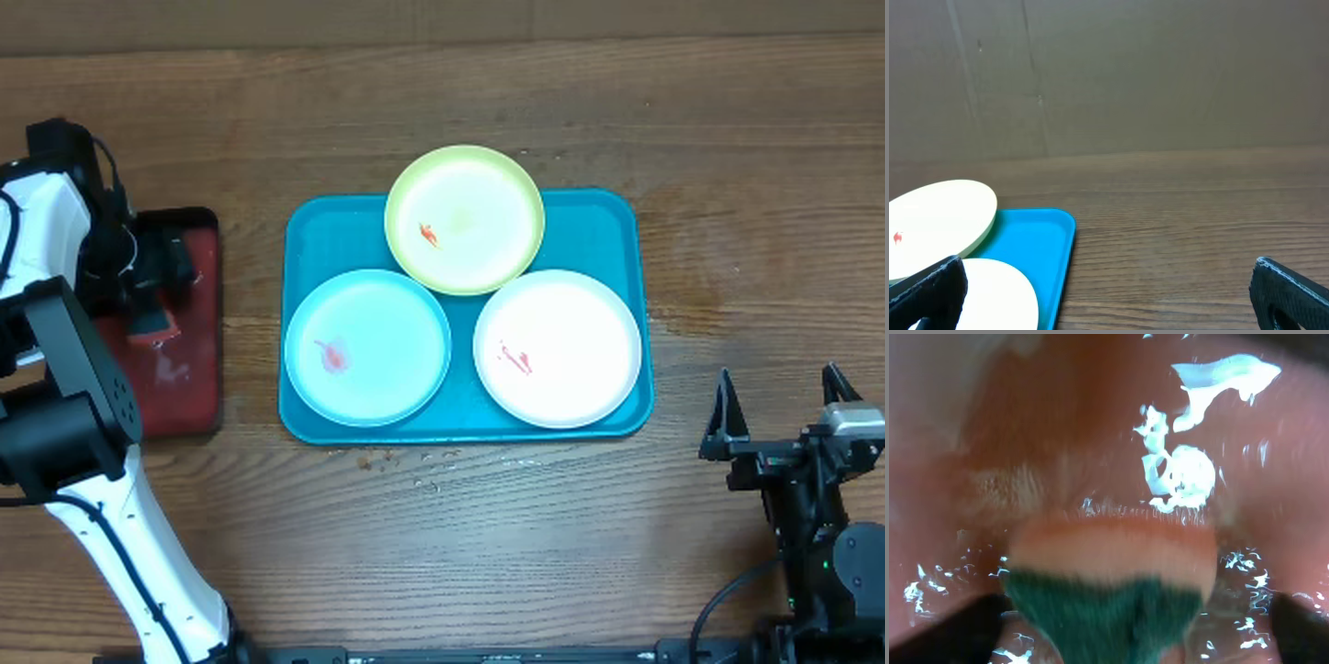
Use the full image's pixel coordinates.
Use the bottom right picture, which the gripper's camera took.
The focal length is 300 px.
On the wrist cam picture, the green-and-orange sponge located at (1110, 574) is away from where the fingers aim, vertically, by 22 millimetres up.
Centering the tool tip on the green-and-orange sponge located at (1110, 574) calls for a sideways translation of 6 millimetres left.
